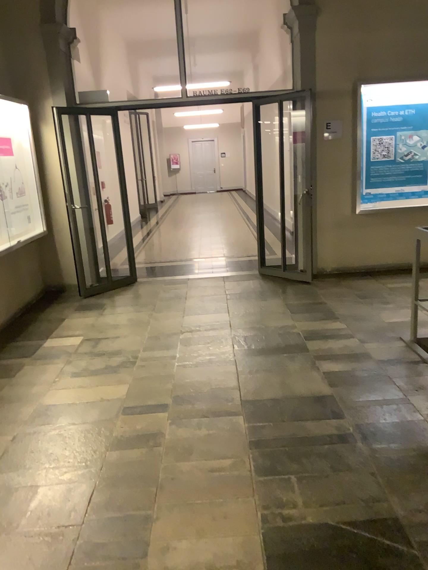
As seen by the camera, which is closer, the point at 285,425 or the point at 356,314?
the point at 285,425

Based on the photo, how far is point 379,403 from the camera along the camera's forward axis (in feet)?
9.39

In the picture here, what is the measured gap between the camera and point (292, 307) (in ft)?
15.5

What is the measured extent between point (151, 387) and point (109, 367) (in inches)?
20.9

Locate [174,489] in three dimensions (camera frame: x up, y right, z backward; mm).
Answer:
(-991, -184, -2225)

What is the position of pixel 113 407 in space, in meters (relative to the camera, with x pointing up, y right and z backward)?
(-0.82, -0.63, -3.03)

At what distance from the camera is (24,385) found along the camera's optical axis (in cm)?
342

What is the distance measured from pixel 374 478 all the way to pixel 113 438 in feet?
4.58

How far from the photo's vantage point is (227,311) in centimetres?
472

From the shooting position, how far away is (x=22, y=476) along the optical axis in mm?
2408

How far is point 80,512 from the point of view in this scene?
2.12 meters

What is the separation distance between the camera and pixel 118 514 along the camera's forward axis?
2094 millimetres

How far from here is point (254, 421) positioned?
2.77 m

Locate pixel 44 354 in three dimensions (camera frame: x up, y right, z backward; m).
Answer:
(-0.63, -1.41, -3.98)

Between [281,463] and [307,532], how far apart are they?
455mm

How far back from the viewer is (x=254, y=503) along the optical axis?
2.11 meters

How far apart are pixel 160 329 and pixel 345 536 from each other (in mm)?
2741

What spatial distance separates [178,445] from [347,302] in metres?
2.76

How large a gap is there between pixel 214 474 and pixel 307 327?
83.2 inches
